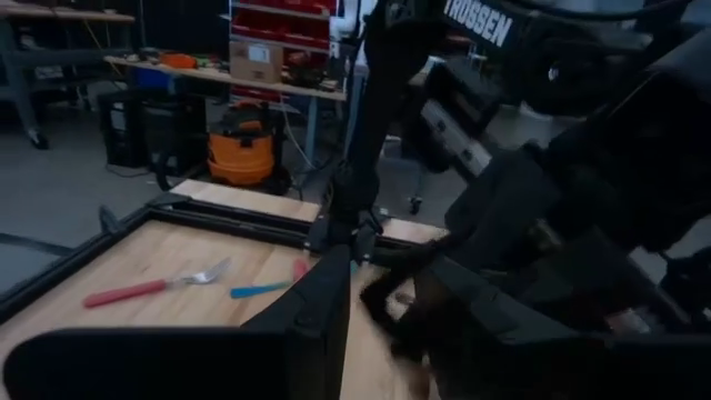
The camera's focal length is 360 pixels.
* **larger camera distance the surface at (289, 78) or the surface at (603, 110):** The surface at (289, 78)
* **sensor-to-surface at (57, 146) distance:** 2.92 metres
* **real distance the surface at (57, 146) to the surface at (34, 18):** 1.09 metres
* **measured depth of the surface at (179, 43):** 3.91 metres
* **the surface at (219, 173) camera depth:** 2.59 metres
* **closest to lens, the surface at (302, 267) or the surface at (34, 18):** The surface at (302, 267)
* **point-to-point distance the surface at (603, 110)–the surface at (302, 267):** 0.52 metres
